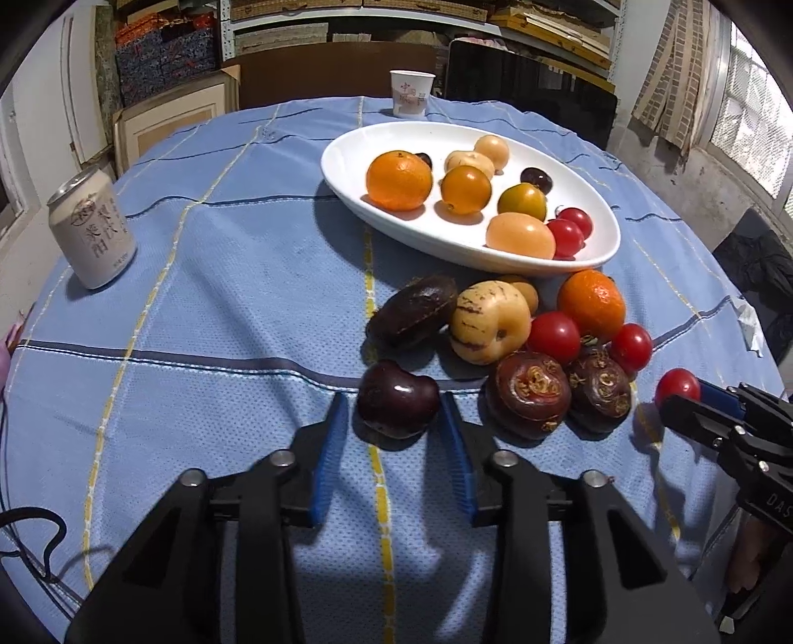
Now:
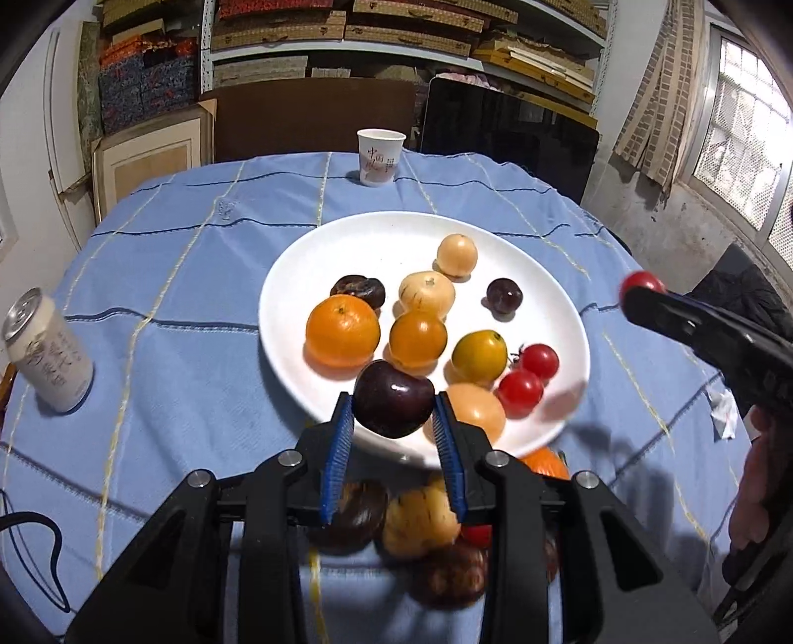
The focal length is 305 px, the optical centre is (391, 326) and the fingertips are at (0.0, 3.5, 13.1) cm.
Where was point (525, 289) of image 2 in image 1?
[554, 184]
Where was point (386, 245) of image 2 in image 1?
[426, 145]
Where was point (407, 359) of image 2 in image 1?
[459, 202]
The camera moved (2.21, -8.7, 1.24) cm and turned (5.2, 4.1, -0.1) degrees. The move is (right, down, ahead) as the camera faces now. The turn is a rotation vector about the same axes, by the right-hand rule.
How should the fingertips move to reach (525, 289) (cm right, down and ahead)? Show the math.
In image 1: (554, 184)
Lens distortion: too large to triangulate
Depth ≈ 27.3 cm
Right of the camera ≈ 12.8 cm
Down from the camera ≈ -3.6 cm
Offset = (right, down, depth) - fingertips = (12.8, -3.6, 27.3) - (0.0, 3.5, 13.1) = (12.8, -7.1, 14.2) cm
Would closing now pinch that exact spot? no
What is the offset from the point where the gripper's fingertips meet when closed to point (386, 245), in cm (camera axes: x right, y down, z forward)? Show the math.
In image 1: (426, 145)
Lens distortion: too large to triangulate
Depth ≈ 29.3 cm
Right of the camera ≈ -0.5 cm
Down from the camera ≈ -8.0 cm
Offset = (right, down, depth) - fingertips = (-0.5, -8.0, 29.3) - (0.0, 3.5, 13.1) = (-0.5, -11.5, 16.2) cm
Would closing now pinch that exact spot? no
